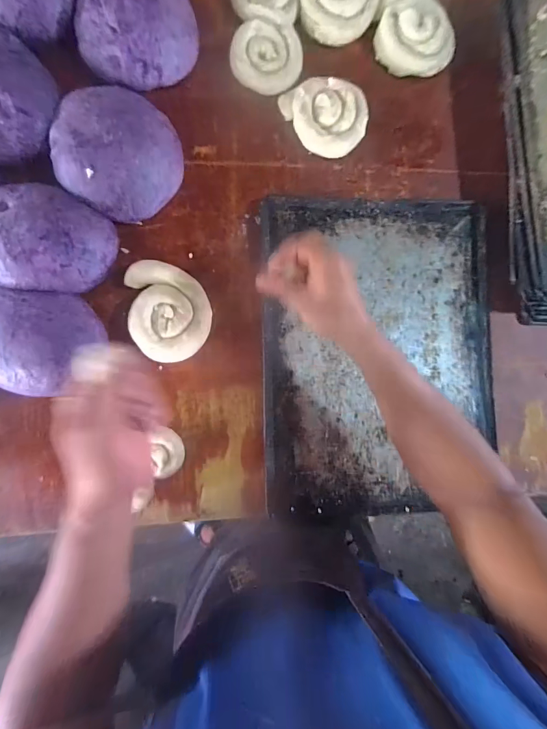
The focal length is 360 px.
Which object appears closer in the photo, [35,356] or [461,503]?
[461,503]

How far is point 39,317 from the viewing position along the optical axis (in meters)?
0.434

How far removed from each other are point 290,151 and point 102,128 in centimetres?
24.7

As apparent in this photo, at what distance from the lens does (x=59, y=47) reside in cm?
47.9

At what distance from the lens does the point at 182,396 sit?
1.657 ft

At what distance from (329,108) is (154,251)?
1.008 ft

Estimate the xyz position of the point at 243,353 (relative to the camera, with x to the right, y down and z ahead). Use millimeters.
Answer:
(-42, -16, 509)

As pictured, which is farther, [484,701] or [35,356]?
[35,356]

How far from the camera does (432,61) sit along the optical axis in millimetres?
518

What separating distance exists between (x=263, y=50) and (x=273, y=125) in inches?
3.56

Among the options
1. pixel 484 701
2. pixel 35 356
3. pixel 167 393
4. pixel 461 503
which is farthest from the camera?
pixel 167 393

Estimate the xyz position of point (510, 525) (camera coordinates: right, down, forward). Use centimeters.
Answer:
(20.0, 13.6, 30.8)

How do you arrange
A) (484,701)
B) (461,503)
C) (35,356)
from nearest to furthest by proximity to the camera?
1. (484,701)
2. (461,503)
3. (35,356)

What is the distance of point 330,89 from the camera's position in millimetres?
495

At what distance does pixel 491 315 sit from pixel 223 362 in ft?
1.323

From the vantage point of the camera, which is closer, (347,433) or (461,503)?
(461,503)

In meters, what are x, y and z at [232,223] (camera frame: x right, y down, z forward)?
(-0.058, -0.201, 0.516)

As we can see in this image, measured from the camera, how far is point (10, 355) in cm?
43.2

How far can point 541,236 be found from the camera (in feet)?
1.586

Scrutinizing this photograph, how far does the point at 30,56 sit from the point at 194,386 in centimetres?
46.5

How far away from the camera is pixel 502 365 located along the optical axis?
55.2cm

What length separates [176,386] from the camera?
1.658 ft

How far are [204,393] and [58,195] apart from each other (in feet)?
0.996
